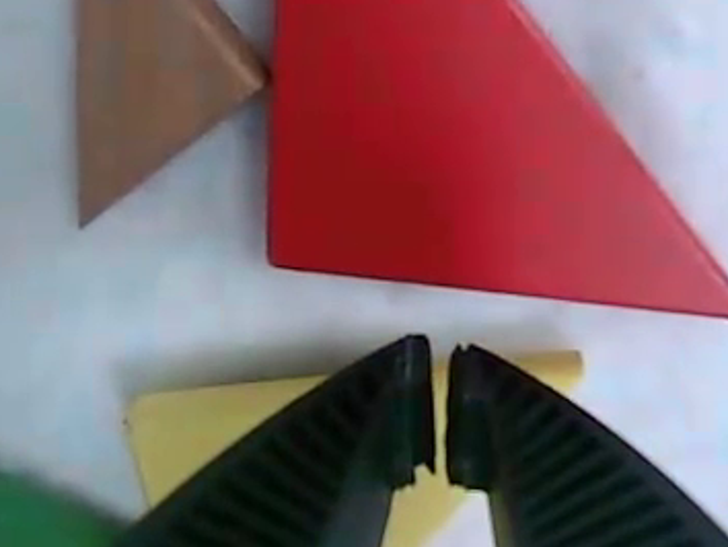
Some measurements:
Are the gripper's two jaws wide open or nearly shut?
The jaws are nearly shut, with just a narrow gap between their tips.
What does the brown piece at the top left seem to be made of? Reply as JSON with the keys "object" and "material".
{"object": "brown piece", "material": "wood"}
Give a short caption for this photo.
A black gripper hovers over colourful flat shapes on a pale surface.
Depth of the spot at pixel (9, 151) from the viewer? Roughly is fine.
The depth is 13 cm.
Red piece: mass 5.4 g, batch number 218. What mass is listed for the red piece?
5.4 g
